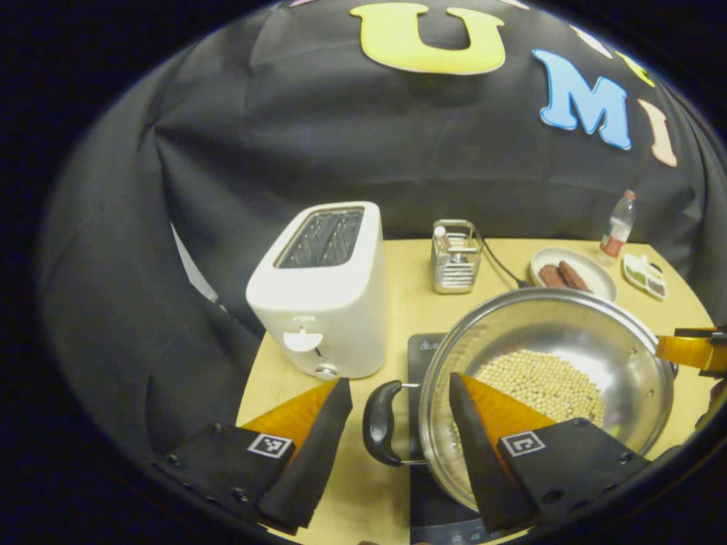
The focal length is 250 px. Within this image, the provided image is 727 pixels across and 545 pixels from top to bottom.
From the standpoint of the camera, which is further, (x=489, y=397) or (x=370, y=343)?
(x=370, y=343)

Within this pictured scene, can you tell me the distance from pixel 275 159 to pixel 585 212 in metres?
0.798

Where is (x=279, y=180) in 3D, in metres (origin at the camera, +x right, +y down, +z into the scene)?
(-0.185, -0.220, 0.460)

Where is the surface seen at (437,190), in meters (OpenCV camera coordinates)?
(0.154, -0.202, 0.476)

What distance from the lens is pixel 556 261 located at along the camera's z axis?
41.6cm

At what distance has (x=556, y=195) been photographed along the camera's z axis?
1.425 feet

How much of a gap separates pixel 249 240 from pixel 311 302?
1.434 ft

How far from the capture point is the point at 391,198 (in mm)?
493

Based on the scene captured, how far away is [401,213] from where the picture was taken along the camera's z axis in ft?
1.695

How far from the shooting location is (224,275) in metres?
0.615

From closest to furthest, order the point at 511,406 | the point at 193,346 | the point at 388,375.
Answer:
1. the point at 511,406
2. the point at 388,375
3. the point at 193,346

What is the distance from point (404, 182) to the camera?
1.528 ft

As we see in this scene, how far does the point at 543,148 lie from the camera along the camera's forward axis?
1.219 ft

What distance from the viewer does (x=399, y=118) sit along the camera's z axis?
0.371 meters

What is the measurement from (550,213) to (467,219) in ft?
0.788

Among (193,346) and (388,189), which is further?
(388,189)

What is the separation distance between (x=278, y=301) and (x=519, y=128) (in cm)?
58.2

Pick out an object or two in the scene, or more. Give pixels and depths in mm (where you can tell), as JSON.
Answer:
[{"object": "white toaster", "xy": [321, 295], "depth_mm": 207}, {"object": "table", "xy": [411, 288], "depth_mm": 432}, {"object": "beans", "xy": [544, 382], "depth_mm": 177}, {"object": "wire rack", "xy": [454, 257]}]
